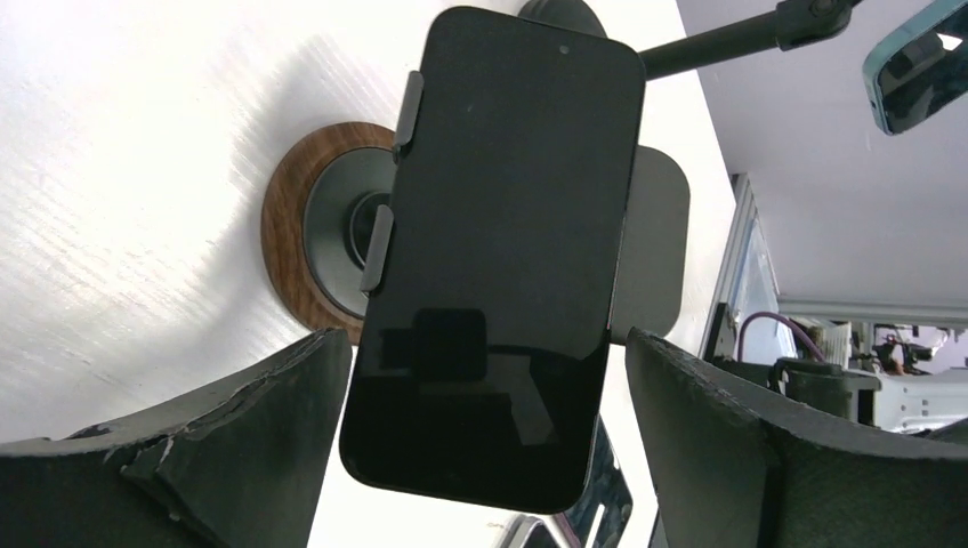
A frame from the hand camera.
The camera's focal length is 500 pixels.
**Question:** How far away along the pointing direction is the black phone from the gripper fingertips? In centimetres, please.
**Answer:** 1.9 centimeters

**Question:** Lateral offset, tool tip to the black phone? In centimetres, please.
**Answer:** Right: 0.5 centimeters

